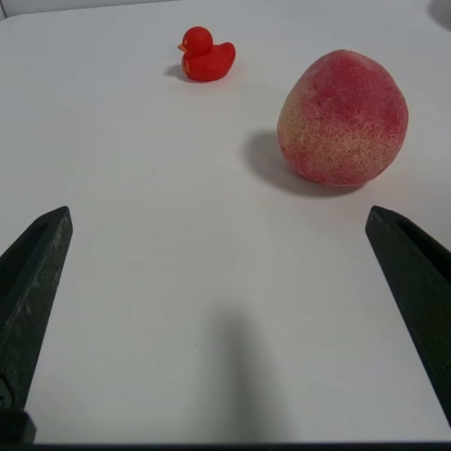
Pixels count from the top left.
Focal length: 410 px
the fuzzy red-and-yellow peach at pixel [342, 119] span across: 7.2 centimeters
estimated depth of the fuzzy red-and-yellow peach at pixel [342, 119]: 22.0 centimeters
